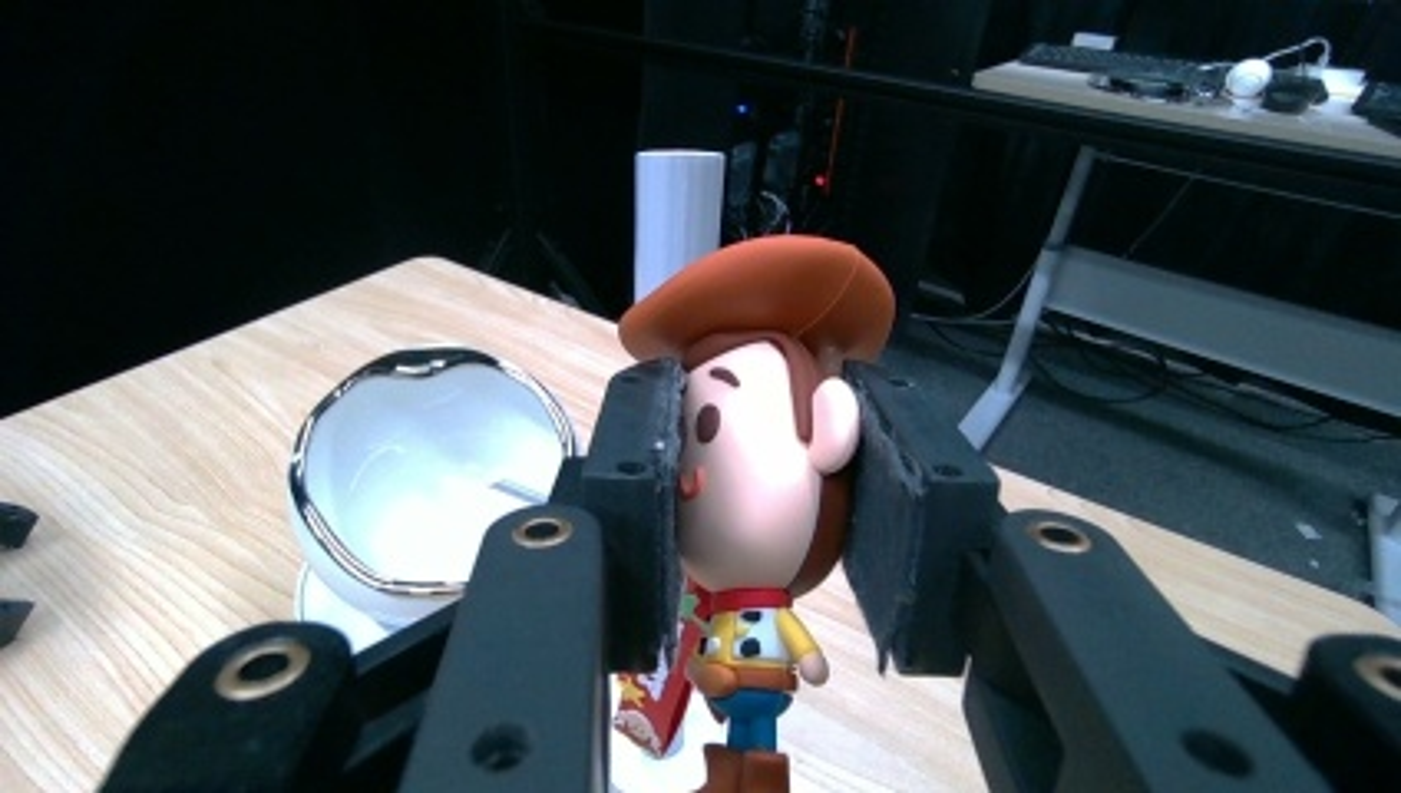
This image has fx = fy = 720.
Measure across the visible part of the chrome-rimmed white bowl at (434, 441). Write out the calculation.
Actual size ≈ 12.3 cm
Edges: (320, 575), (510, 364)
Size in pixels = sqrt((510 - 320)^2 + (575 - 364)^2) = 284 px
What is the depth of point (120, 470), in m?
0.45
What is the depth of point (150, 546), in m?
0.40
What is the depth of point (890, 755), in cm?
31.5
